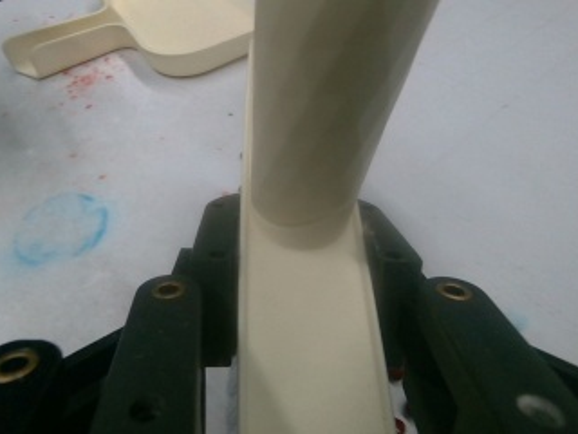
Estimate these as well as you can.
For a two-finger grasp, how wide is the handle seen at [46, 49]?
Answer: 3.1 cm
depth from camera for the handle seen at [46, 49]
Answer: 27.2 cm
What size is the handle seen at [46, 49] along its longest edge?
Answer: 8.6 cm
